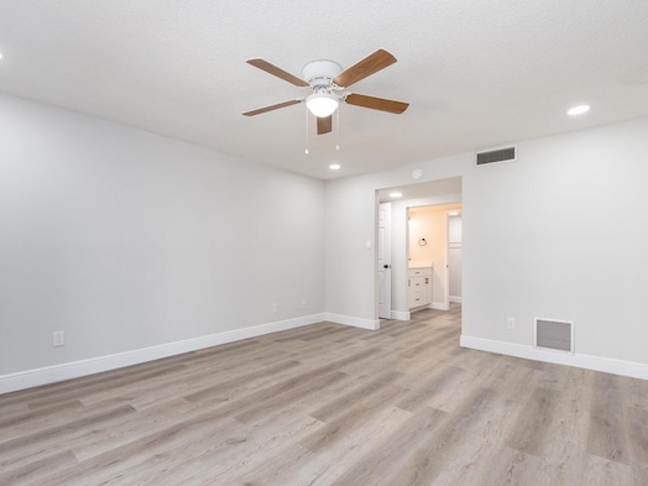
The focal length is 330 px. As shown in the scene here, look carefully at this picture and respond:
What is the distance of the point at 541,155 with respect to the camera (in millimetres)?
3753

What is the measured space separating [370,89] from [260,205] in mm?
2689

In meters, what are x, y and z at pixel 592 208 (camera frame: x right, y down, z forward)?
(2.78, -0.36, 3.46)

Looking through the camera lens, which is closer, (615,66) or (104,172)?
(615,66)

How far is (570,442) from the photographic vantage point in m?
2.13

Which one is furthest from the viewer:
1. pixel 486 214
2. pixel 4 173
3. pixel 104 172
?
pixel 486 214

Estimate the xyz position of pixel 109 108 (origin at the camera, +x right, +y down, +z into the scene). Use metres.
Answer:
(-2.01, -1.26, 3.10)

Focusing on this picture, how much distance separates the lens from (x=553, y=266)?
3677 mm

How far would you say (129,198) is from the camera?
357 centimetres

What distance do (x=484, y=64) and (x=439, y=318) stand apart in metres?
4.80

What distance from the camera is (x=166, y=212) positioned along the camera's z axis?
3.86m

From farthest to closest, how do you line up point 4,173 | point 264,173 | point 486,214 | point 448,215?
1. point 448,215
2. point 264,173
3. point 486,214
4. point 4,173

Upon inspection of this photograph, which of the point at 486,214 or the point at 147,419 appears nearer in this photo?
the point at 147,419

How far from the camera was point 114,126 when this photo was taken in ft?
11.3

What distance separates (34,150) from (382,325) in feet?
16.2

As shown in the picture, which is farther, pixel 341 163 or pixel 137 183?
pixel 341 163

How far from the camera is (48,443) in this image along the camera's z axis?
209 centimetres

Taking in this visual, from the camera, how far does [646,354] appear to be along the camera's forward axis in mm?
3191

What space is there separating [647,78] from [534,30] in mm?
1281

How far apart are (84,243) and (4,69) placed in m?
1.51

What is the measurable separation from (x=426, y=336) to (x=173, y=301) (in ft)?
11.2

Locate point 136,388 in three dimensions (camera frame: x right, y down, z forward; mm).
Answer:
(-1645, 1281, 2927)

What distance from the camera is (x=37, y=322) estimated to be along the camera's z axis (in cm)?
298
